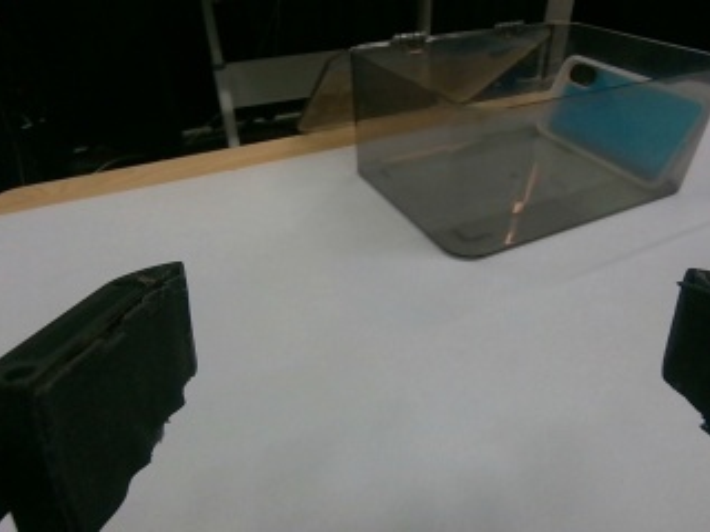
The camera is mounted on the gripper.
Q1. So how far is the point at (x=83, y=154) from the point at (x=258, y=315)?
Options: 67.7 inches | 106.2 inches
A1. 67.7 inches

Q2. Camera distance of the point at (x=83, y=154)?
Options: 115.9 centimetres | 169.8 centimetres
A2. 169.8 centimetres

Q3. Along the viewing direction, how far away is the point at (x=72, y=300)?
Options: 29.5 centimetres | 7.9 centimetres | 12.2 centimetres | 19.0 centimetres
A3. 29.5 centimetres

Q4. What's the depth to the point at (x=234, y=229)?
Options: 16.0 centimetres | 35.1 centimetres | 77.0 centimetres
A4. 35.1 centimetres

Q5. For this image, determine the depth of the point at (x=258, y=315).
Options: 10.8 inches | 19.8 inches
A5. 10.8 inches

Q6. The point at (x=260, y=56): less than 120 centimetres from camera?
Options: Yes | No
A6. No

